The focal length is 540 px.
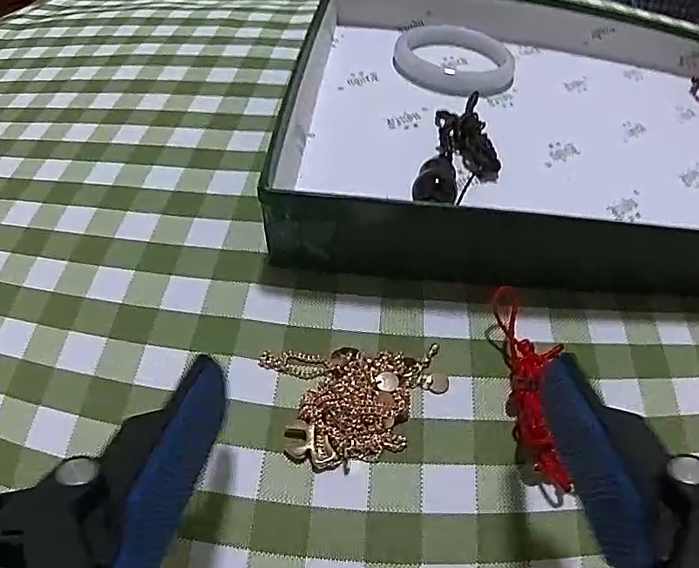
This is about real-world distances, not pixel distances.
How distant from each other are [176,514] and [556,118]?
247 mm

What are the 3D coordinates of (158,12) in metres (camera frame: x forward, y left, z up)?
(0.321, 0.136, 0.183)

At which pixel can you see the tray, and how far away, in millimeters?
[561,267], 169 millimeters

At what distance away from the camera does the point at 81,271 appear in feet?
0.58

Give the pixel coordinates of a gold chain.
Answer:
[356,406]

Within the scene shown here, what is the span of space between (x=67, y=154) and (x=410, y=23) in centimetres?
21.5

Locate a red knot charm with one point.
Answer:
(531, 406)

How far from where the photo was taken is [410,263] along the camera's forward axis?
0.570 ft

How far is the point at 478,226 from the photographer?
156mm

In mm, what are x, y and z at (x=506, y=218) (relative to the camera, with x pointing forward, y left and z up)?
(153, -46, 19)

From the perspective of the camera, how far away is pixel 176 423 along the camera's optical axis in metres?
0.09

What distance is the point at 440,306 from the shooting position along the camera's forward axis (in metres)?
0.17

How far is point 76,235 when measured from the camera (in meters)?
0.19

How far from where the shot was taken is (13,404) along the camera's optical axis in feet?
0.46

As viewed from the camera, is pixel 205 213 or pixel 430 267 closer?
pixel 430 267

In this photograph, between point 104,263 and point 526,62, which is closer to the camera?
point 104,263

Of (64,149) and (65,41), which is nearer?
(64,149)

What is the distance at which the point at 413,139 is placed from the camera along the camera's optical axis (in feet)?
0.76

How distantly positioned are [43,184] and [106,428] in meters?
0.12

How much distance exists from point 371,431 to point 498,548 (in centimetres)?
4.7
